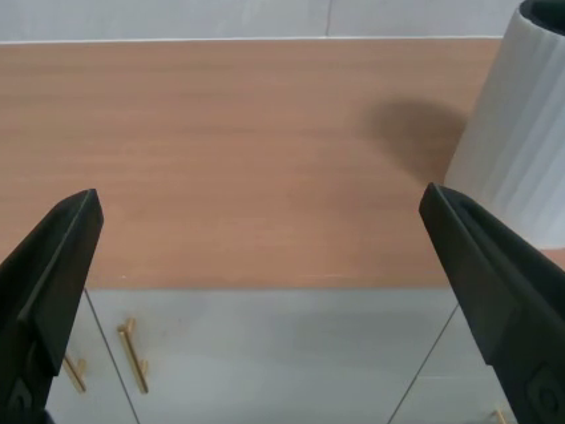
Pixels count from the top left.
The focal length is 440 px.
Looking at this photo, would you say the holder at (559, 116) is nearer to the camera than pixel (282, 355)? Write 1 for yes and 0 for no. 1
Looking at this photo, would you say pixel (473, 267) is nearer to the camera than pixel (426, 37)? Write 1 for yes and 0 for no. 1
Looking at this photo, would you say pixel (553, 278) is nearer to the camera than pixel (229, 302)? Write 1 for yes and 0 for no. 1
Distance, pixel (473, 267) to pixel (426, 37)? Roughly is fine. In the real scene, pixel (473, 267) and pixel (426, 37) are separated by 864 millimetres, point to point.
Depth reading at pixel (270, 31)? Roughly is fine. The distance from the camera to pixel (270, 31) is 830 millimetres.
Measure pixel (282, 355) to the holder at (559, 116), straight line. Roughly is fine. Pixel (282, 355) and the holder at (559, 116) sit about 360 millimetres from each other.
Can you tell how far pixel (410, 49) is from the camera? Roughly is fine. From where the picture was taken, pixel (410, 49) is about 819 millimetres away.
